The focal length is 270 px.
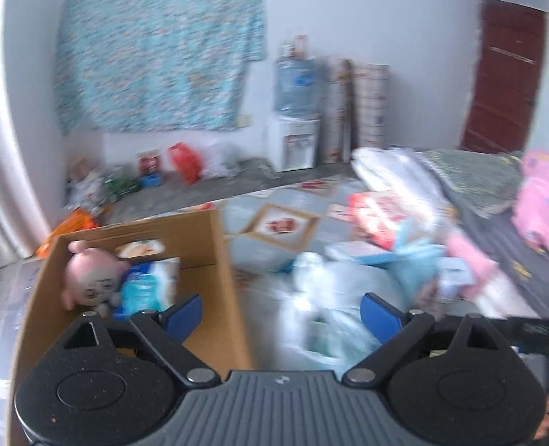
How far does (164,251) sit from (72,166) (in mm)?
1562

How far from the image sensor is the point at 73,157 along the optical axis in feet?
4.713

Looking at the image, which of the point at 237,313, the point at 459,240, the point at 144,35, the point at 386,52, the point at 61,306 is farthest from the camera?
the point at 386,52

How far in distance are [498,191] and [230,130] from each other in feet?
5.288

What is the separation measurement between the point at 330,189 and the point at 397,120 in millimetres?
1838

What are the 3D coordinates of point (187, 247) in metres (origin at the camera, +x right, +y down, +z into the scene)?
(-0.145, 0.040, 0.437)

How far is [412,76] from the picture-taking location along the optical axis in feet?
6.069

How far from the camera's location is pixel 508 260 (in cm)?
41.9

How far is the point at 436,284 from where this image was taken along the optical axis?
395 mm

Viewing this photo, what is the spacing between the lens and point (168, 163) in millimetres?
1768

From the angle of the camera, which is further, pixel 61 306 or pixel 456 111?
pixel 456 111

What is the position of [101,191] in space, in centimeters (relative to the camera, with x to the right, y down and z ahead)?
(-106.4, -20.0, 143.1)

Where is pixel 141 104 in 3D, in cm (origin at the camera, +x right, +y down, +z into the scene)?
(-84.9, -75.5, 146.7)

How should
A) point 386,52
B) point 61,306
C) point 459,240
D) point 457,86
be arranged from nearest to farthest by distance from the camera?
point 61,306
point 459,240
point 386,52
point 457,86

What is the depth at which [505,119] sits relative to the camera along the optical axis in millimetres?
1806

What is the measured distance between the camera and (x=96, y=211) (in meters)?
1.348

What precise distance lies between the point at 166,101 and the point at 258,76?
616 mm

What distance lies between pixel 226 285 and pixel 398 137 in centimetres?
235.4

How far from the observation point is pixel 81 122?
1.345 meters

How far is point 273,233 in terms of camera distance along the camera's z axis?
0.551 meters

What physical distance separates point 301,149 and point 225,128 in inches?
21.22

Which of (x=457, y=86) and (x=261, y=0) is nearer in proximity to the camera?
(x=261, y=0)
